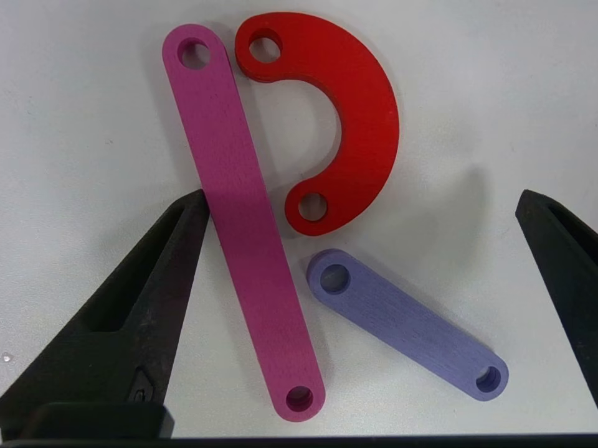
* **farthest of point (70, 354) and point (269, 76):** Point (269, 76).
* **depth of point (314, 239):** 13.4 centimeters.
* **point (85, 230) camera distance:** 12.6 centimeters.
